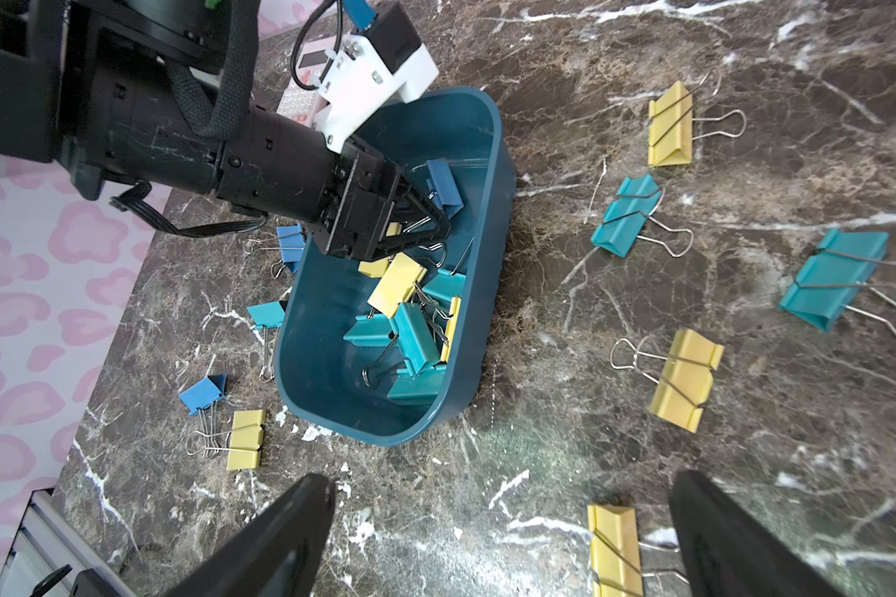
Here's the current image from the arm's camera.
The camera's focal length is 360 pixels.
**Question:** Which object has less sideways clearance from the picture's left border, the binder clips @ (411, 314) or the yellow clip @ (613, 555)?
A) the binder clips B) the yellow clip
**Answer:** A

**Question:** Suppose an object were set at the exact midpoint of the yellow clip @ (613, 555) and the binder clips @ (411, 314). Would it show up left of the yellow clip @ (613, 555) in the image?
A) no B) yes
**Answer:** B

